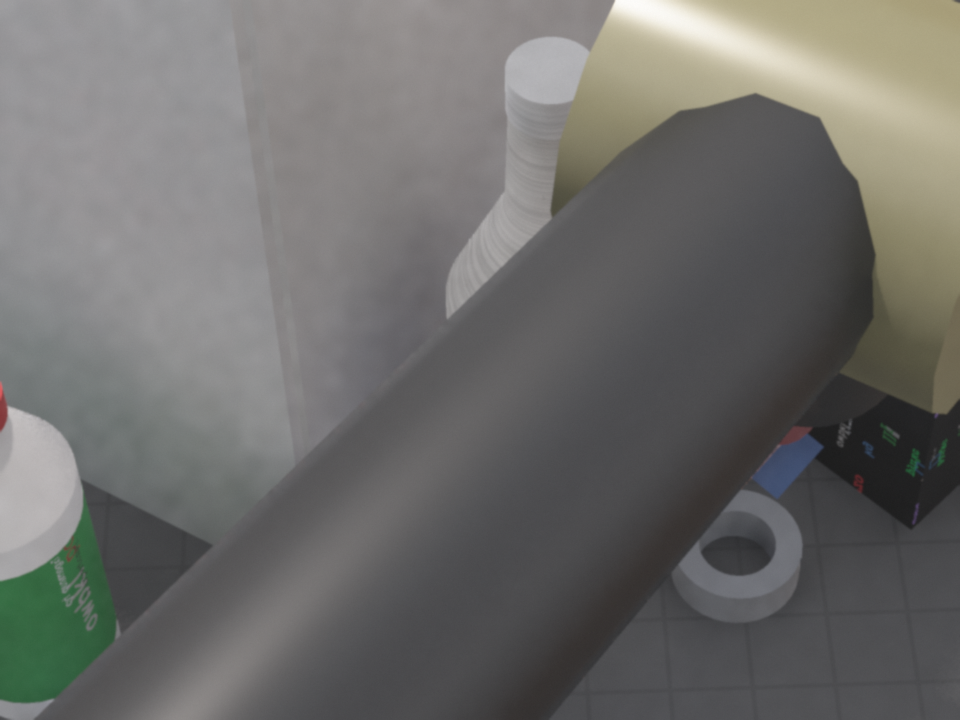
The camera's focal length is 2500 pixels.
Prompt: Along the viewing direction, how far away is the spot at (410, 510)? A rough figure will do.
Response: In camera coordinates, the spot at (410, 510) has a depth of 50 centimetres.

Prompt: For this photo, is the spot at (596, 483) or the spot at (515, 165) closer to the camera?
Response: Of the spot at (596, 483) and the spot at (515, 165), the lower depth value goes to the spot at (596, 483).

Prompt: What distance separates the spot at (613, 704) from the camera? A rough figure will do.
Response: The estimated depth of the spot at (613, 704) from the camera is 101 centimetres.

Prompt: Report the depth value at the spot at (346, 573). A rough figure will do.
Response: The z-distance from the camera to the spot at (346, 573) is 49 centimetres.

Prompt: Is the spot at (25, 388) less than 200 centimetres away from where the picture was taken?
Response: yes

